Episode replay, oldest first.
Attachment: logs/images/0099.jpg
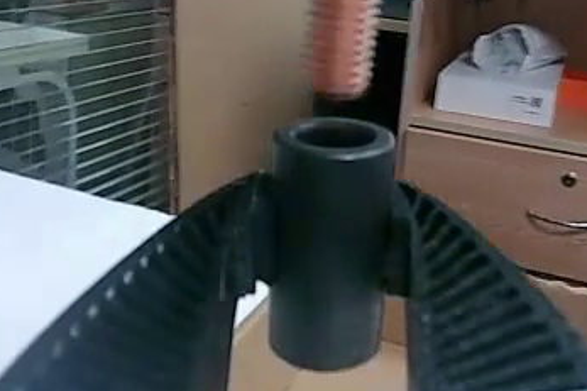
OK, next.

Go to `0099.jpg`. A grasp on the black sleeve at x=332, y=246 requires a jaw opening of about 19mm.
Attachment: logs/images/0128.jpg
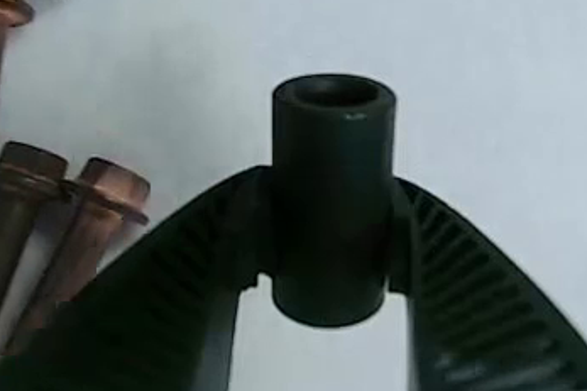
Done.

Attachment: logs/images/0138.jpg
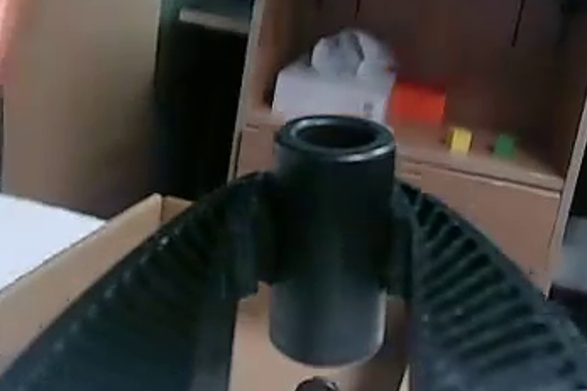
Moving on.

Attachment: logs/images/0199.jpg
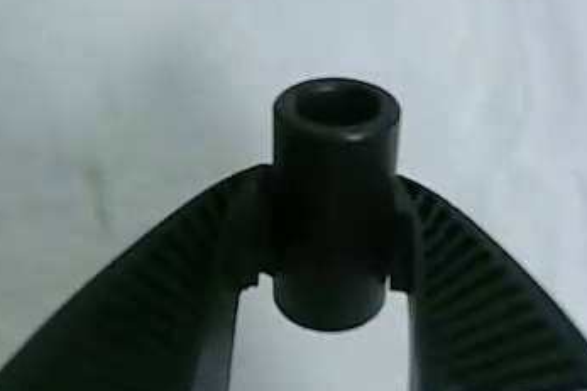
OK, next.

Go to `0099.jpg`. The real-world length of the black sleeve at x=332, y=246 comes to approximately 45mm.
